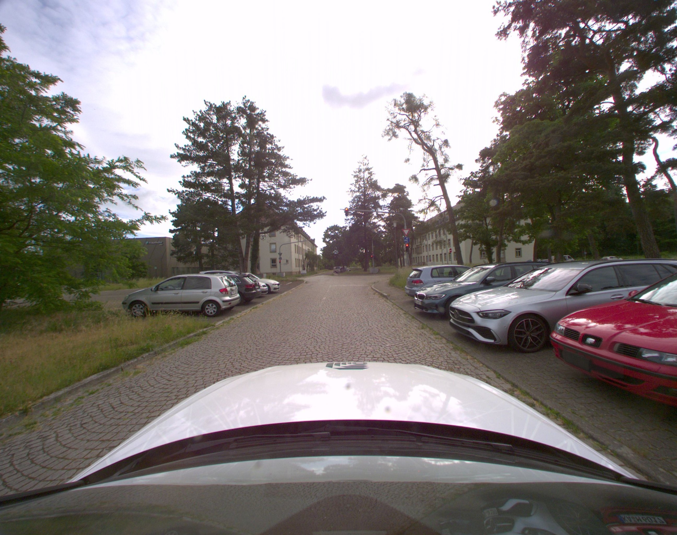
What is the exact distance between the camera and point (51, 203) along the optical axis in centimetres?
720

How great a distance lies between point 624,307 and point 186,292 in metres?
10.6

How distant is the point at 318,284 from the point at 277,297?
909cm

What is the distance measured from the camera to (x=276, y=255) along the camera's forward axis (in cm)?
5776

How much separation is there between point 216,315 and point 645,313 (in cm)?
993

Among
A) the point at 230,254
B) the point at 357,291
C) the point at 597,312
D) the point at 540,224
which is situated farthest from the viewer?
the point at 230,254

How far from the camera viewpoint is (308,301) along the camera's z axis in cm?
1196

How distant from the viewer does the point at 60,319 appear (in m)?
7.45

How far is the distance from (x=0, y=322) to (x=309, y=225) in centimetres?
2355

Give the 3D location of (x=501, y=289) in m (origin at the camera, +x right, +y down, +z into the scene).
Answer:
(3.32, 0.49, 5.33)

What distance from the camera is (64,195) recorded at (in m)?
6.70

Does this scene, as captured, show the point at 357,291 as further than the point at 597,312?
Yes

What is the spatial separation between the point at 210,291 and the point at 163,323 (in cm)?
233

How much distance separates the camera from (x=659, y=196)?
10.1 meters

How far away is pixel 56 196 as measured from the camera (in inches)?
310

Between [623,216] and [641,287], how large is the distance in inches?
394

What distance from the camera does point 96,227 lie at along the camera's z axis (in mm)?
8378

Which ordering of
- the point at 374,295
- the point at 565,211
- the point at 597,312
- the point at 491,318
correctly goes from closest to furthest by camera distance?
the point at 597,312 → the point at 491,318 → the point at 565,211 → the point at 374,295

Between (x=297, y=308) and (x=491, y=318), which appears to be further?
(x=297, y=308)

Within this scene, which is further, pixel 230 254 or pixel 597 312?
pixel 230 254

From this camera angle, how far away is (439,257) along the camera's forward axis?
242ft

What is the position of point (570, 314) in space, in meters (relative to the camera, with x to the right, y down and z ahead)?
(3.10, 0.65, 3.45)

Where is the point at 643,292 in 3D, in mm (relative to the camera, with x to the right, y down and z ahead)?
(4196, 370, 3533)
